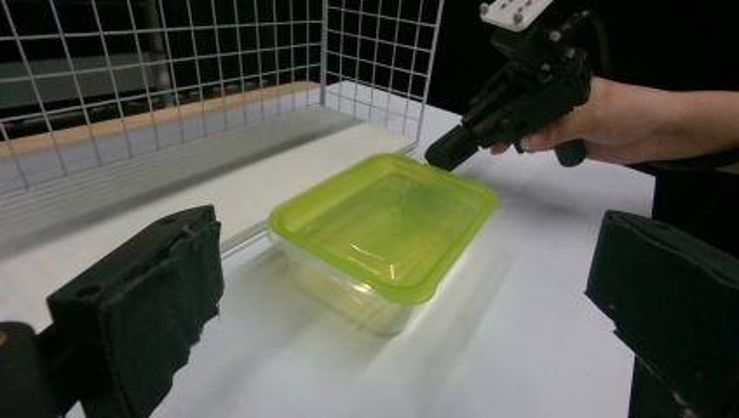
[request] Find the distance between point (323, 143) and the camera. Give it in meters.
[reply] ~0.415 m.
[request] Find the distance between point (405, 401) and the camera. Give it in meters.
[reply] ~0.193 m.
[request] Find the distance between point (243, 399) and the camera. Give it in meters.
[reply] ~0.185 m.
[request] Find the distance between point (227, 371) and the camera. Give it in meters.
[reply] ~0.196 m.
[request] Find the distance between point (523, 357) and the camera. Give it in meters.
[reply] ~0.223 m.
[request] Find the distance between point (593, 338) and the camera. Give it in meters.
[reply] ~0.242 m.
